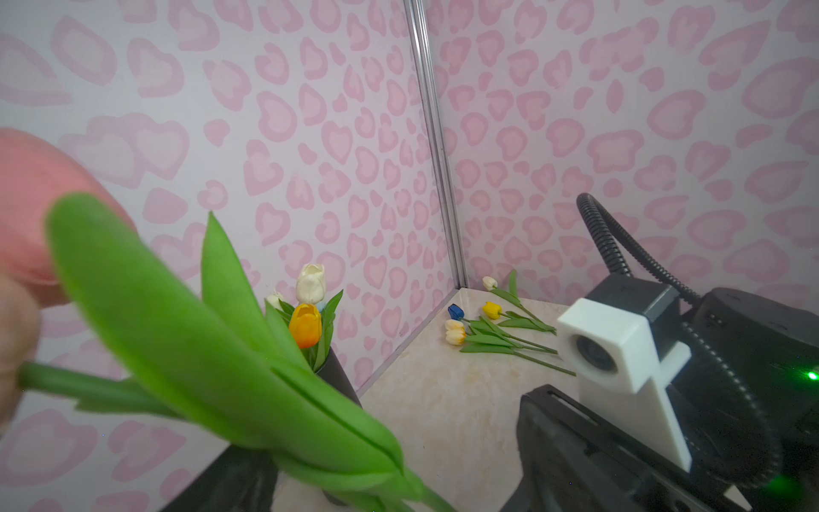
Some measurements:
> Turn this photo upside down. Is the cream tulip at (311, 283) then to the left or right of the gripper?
right
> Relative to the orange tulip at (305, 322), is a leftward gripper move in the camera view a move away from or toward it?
toward
